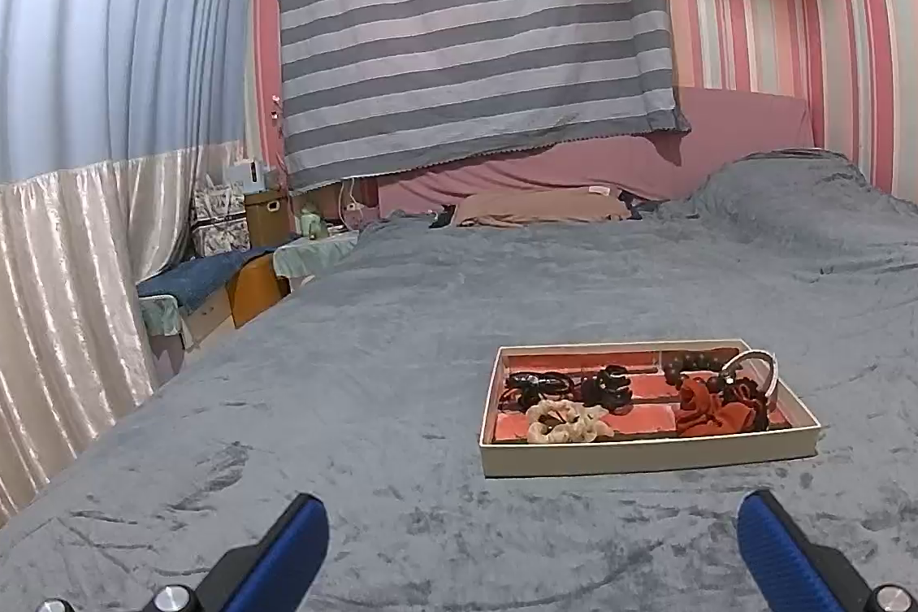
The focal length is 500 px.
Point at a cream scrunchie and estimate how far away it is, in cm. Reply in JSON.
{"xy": [580, 424], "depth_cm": 47.4}
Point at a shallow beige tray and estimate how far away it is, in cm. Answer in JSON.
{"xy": [661, 453], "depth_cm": 43.5}
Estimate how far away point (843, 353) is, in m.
0.641
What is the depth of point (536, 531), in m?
0.381
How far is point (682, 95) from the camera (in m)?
1.945
